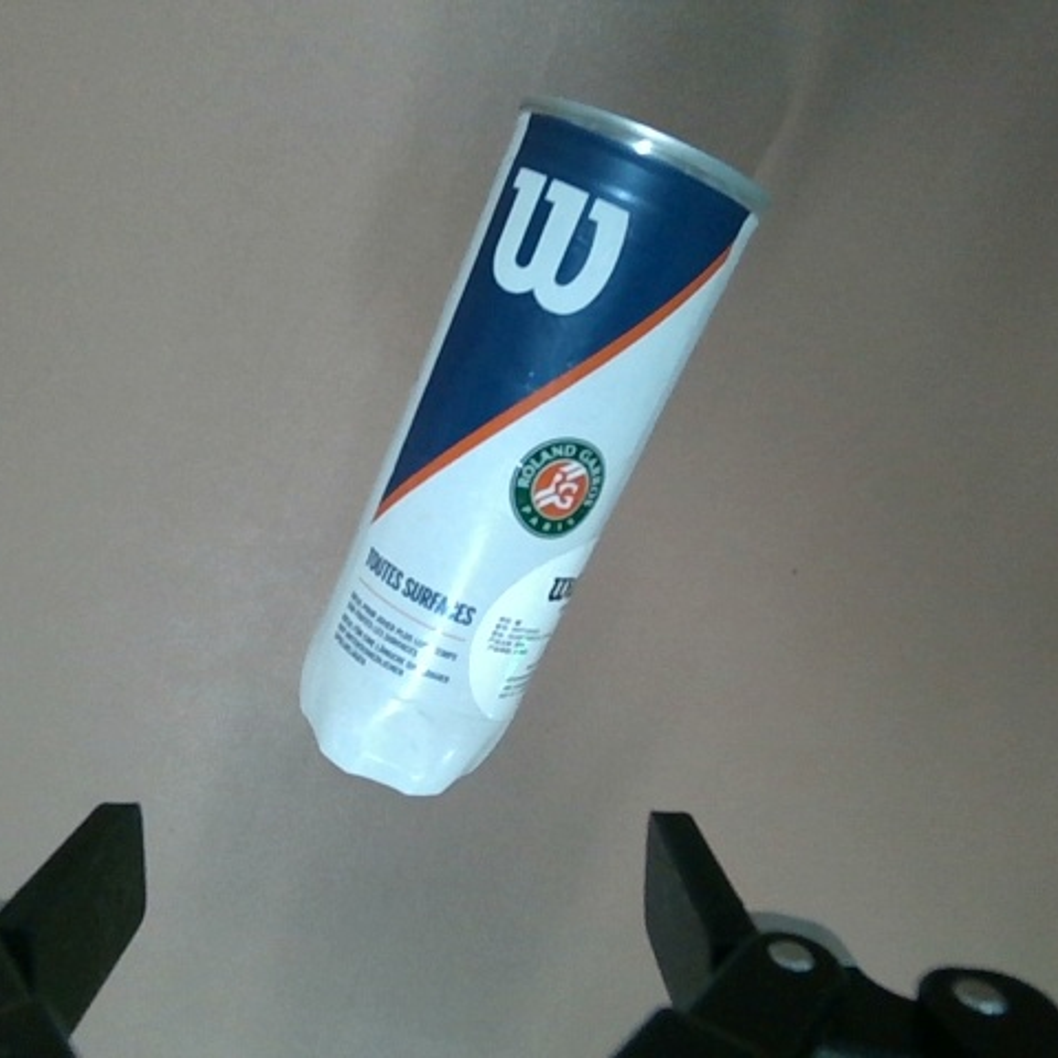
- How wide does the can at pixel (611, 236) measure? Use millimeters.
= 67
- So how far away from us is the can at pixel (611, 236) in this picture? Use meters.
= 0.216
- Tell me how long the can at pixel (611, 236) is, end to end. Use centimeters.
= 20.5
